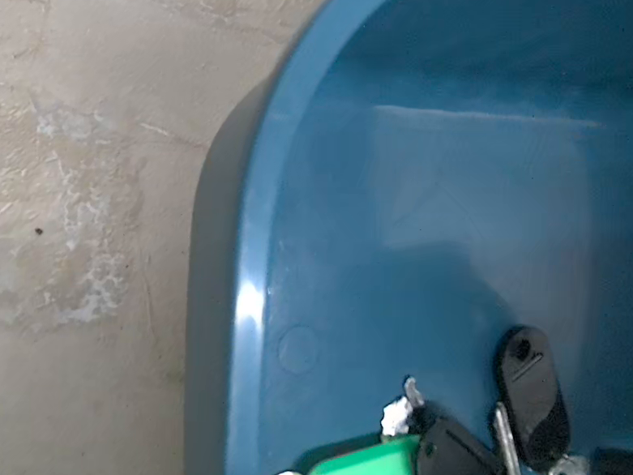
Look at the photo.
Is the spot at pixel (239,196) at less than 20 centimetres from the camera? yes
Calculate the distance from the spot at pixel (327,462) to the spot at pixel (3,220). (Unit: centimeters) 12.0 centimetres
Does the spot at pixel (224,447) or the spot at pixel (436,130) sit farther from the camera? That's the spot at pixel (436,130).
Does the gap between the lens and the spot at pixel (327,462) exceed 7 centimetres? yes
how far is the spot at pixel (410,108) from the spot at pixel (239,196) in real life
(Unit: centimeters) That's roughly 11.3 centimetres.
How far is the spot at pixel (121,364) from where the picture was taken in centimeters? 15.8 centimetres from the camera.
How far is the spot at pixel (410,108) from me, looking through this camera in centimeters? About 17.5 centimetres from the camera.
